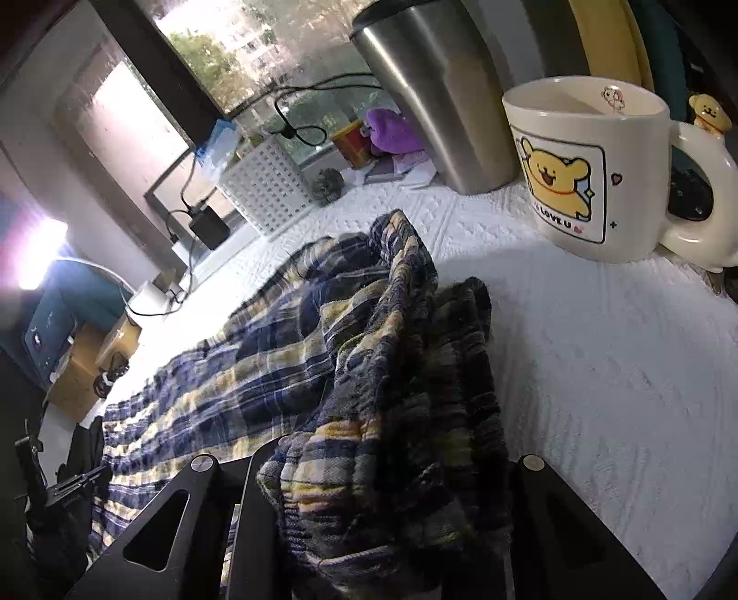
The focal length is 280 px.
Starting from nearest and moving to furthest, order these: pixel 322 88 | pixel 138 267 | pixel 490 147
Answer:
1. pixel 490 147
2. pixel 322 88
3. pixel 138 267

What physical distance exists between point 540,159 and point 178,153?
2483mm

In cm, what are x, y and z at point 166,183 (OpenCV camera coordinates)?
(-143.2, -96.1, 151.0)

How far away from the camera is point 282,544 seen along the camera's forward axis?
0.161 feet

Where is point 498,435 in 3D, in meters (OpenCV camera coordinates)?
(0.045, 0.040, 0.083)

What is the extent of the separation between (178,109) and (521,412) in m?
0.566

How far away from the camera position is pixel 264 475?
66 millimetres

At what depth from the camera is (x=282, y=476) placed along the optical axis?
0.063 metres

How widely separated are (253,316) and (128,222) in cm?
201.3

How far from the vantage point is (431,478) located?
0.205 feet

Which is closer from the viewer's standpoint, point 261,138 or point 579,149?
point 579,149

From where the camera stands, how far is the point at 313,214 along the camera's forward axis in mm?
341

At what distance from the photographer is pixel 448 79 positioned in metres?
0.130

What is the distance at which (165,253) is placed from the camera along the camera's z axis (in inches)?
63.11

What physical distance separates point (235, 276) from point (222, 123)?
0.675 feet

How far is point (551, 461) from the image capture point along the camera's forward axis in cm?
7.9

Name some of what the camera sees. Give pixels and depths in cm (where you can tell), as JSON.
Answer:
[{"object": "pants", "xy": [388, 416]}, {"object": "bear mug", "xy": [595, 171]}, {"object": "steel tumbler", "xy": [438, 93], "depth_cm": 14.0}]

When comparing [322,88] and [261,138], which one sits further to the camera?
[261,138]
